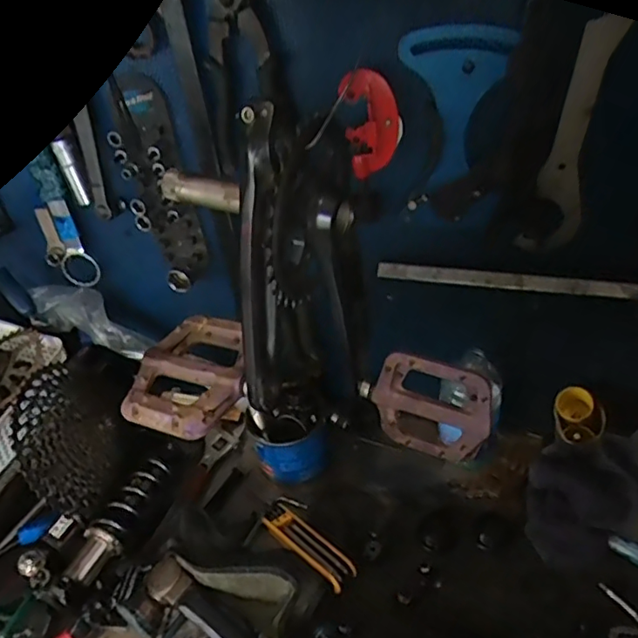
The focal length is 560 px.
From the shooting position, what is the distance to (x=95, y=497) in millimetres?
699

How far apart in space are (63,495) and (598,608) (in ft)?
1.98

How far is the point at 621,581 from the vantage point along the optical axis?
0.59 m

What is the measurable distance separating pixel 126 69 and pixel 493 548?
2.180ft

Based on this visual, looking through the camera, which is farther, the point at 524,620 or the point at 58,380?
the point at 58,380

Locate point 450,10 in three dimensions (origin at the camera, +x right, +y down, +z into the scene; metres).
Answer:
(0.115, -0.270, 0.493)

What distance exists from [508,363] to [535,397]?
0.07m

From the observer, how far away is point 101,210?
686 millimetres

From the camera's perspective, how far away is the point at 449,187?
576 millimetres

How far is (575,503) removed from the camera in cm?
60.5

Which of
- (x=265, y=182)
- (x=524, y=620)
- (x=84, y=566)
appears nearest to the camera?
(x=265, y=182)

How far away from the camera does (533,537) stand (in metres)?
0.62

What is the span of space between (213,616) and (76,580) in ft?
0.54

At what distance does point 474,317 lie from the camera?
67.5cm

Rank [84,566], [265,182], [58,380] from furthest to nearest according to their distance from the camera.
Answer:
[58,380]
[84,566]
[265,182]

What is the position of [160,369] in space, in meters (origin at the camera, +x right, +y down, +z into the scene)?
(-0.128, 0.041, 0.456)

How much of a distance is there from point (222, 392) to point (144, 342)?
0.40 meters

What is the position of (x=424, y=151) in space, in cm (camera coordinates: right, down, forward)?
(10.7, -17.1, 57.3)

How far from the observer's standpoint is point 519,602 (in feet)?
1.92

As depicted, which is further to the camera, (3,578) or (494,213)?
(3,578)

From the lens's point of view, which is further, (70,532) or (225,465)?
(225,465)

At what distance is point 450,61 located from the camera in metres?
0.53

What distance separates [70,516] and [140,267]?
328 mm
